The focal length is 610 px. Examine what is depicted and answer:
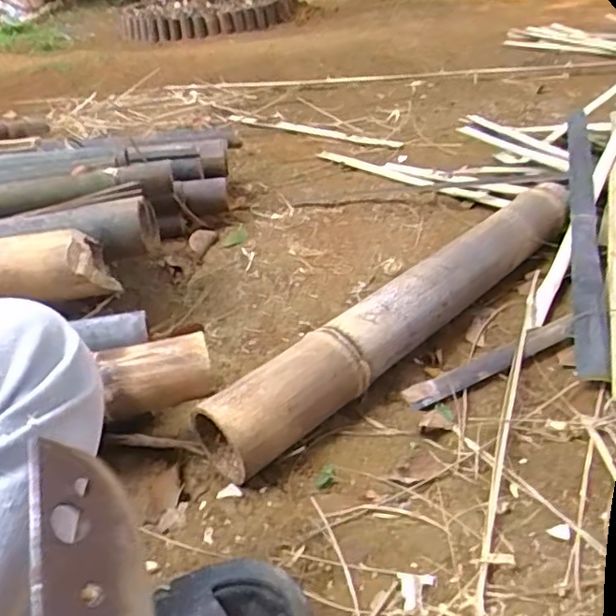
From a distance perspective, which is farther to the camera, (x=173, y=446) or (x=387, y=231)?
(x=387, y=231)

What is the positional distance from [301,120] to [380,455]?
5.672ft

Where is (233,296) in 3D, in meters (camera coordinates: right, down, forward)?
(-0.127, -0.020, 1.041)

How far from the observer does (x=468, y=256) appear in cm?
87.3

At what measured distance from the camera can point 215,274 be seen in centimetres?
111.0

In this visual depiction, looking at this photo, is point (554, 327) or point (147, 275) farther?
point (147, 275)

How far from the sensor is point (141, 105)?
2532 millimetres

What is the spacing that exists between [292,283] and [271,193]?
1.702 feet

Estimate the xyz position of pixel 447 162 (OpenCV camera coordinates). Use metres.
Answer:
(0.378, -0.393, 1.653)

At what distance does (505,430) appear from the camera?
653 mm

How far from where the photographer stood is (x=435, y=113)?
205.5cm

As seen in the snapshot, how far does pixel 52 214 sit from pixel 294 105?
1588 mm

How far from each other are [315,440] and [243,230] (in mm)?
653

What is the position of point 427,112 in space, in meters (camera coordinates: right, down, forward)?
(0.410, -0.671, 2.103)

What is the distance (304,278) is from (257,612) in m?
0.688

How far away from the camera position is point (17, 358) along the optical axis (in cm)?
35.6

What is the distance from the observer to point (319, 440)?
2.302 feet

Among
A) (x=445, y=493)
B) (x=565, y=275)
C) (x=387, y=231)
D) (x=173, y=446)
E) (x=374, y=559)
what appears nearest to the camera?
(x=374, y=559)

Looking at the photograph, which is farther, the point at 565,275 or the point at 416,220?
the point at 416,220

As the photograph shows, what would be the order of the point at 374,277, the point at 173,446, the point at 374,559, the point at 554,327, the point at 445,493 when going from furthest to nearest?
the point at 374,277 → the point at 554,327 → the point at 173,446 → the point at 445,493 → the point at 374,559

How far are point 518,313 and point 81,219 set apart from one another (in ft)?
2.125

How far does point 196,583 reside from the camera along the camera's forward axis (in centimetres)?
42.2

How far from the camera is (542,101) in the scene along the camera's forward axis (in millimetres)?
2074
